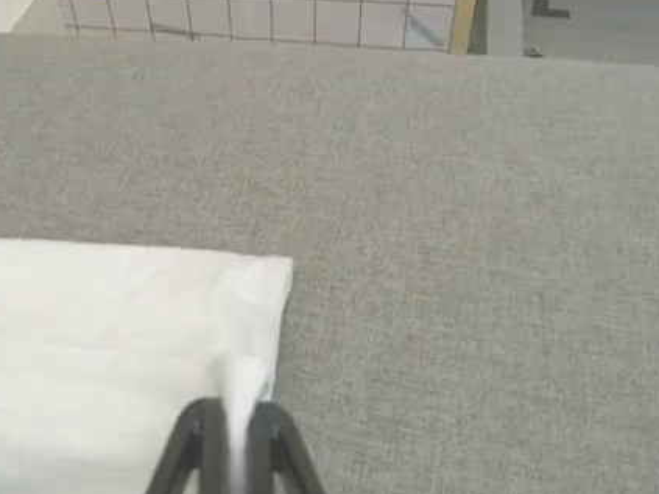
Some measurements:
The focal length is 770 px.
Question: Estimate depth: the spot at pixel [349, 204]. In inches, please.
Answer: 11.4

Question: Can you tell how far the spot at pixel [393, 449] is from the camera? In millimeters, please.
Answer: 220

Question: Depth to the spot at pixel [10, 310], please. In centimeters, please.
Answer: 20.9

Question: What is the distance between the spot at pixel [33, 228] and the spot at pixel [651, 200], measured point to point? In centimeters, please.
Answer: 22.2

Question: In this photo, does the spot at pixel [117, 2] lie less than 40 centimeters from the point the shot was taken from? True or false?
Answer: False.

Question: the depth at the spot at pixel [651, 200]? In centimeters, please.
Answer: 30.0

